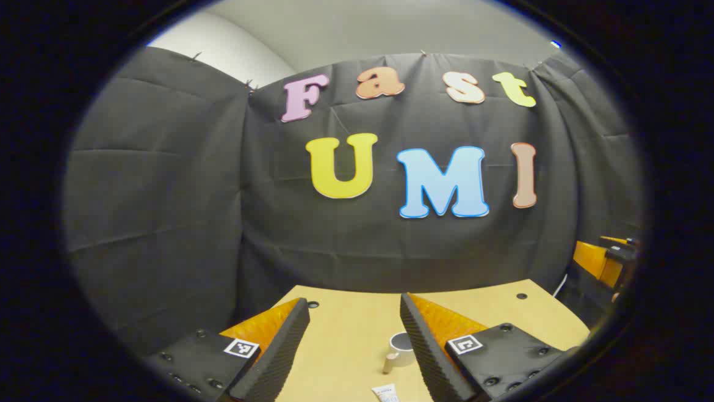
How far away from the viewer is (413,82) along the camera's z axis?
68.3 centimetres

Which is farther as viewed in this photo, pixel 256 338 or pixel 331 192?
pixel 331 192

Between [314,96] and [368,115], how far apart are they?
1.005 feet

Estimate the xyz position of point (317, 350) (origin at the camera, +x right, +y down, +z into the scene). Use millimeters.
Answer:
(-98, 435, 355)

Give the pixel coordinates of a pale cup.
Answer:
[398,345]

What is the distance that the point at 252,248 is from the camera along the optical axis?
873 mm

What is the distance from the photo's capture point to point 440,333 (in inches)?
2.72

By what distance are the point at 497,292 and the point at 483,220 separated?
1.252ft

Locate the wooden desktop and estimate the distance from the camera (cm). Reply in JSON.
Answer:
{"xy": [340, 345], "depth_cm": 38.2}

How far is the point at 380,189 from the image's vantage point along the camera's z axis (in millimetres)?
727

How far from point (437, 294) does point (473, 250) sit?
0.248m

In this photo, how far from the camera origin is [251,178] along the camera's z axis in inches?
34.72

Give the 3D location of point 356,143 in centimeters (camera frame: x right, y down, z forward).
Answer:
(0.0, -26.2, 75.1)

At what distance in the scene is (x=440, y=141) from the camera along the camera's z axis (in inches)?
26.24

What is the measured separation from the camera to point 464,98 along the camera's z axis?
2.033 ft

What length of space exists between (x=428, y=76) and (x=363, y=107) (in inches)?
13.84

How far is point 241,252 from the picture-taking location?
88.1cm

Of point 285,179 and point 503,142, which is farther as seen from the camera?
point 285,179

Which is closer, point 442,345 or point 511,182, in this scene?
point 442,345
